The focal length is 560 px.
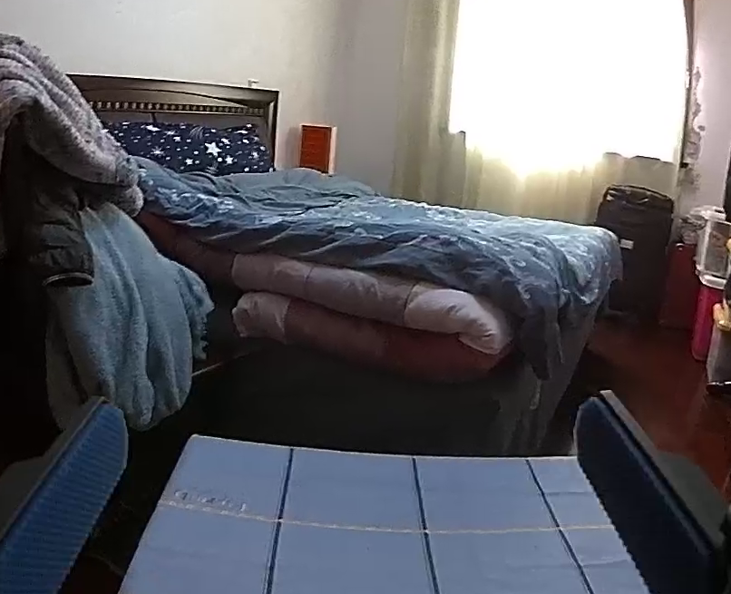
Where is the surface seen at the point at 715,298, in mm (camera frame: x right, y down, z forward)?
(1693, 48, 2327)

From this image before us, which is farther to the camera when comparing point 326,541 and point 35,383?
point 35,383

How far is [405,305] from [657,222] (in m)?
2.394

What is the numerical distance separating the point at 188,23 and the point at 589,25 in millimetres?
2337

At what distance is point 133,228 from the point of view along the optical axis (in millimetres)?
964

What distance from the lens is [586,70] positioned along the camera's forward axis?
297.0 centimetres

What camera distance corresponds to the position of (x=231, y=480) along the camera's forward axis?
65.6cm

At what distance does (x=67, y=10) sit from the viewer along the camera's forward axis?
1942 mm

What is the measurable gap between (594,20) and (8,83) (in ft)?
10.647

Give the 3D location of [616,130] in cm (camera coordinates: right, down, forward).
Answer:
(150.0, -96.1, 297.1)

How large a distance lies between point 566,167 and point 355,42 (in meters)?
1.727

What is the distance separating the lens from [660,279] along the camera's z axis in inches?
110.15

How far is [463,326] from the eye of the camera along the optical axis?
35.65 inches

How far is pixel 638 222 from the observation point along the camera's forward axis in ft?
9.065

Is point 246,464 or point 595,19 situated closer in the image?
point 246,464

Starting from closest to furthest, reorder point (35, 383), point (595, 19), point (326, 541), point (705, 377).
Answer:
point (326, 541) < point (35, 383) < point (705, 377) < point (595, 19)

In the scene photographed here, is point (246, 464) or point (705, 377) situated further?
point (705, 377)

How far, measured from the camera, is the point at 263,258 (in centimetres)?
112.8

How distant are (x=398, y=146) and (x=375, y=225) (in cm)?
272.2

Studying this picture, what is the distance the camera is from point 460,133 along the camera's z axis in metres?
3.447

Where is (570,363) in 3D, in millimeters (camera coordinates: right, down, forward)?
(646, 218, 1680)

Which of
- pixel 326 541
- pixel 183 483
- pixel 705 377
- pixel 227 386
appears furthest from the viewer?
pixel 705 377

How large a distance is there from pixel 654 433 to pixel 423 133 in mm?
2446
